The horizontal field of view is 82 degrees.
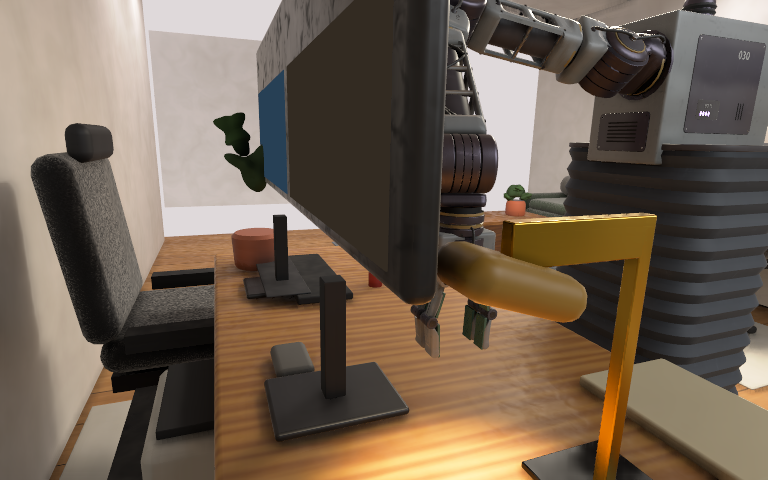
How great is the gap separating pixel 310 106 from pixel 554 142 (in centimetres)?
603.0

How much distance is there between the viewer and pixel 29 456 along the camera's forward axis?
1355 millimetres

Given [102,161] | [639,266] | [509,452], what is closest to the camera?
[639,266]

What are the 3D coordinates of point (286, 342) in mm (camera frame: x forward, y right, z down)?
(810, -180, 189)

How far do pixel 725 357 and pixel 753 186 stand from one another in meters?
0.388

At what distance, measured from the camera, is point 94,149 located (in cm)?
114.1

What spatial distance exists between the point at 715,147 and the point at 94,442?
2123mm

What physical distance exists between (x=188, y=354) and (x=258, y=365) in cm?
60.3

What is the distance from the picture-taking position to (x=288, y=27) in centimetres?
70.4

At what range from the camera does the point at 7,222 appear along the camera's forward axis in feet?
4.302

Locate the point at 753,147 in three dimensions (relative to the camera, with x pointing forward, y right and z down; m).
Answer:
(0.852, 0.716, -0.179)

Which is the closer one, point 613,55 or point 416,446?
point 416,446

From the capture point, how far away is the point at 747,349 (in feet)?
8.262

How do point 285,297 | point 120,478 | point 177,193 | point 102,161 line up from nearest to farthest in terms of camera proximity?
point 120,478, point 285,297, point 102,161, point 177,193

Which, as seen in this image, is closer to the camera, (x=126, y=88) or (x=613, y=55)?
(x=613, y=55)

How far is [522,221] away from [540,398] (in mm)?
403

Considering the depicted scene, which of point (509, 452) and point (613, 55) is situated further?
point (613, 55)

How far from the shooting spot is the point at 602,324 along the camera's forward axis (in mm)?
1075

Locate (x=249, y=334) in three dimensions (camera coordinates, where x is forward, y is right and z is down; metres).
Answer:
(0.840, -0.257, 0.181)

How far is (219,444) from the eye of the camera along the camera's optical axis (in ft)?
1.768

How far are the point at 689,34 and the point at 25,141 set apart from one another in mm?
1902

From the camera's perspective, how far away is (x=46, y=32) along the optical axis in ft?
5.671

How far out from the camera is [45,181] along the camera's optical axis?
3.337 ft
